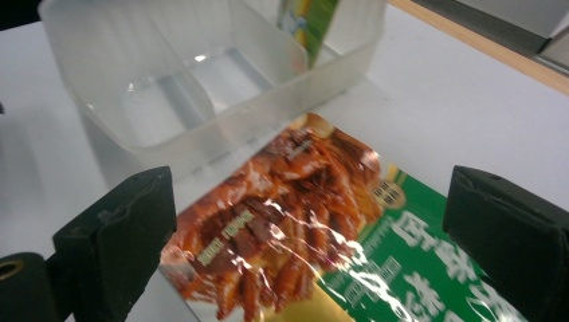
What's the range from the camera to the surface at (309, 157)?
21.8 centimetres.
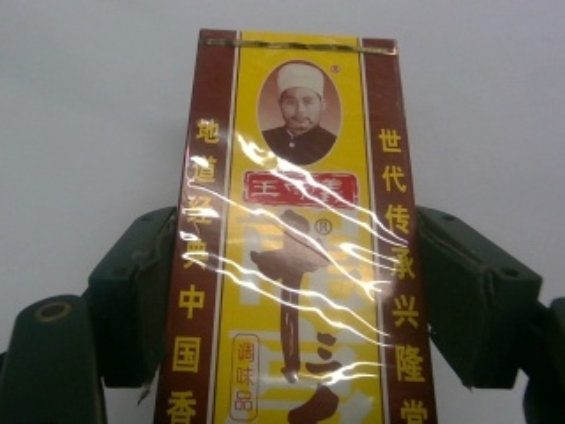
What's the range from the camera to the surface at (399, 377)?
8.0 centimetres.
